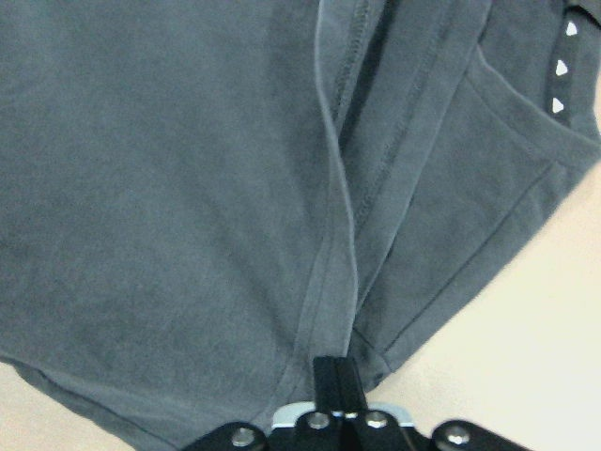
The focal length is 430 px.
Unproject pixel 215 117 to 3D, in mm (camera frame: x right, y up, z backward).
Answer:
(-41, 50, -204)

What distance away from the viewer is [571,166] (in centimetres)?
20.4

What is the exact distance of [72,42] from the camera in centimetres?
20.3

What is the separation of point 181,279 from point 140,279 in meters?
0.02

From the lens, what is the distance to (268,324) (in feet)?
0.66

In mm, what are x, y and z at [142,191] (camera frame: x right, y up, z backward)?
(-75, 15, -203)

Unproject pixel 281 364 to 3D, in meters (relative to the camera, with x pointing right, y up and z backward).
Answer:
(-0.009, -0.064, -0.197)

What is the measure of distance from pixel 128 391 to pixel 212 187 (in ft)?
0.33

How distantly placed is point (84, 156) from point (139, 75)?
0.150 ft

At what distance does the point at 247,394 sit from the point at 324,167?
109 mm

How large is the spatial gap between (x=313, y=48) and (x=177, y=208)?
9.9 centimetres

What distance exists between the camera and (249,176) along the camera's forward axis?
0.668ft

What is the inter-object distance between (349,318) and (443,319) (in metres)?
0.05

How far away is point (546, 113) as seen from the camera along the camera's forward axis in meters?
0.20

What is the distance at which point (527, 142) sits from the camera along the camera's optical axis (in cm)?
20.5

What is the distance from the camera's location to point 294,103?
20.4 cm

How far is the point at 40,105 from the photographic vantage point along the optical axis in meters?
0.20

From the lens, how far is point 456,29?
0.672 ft
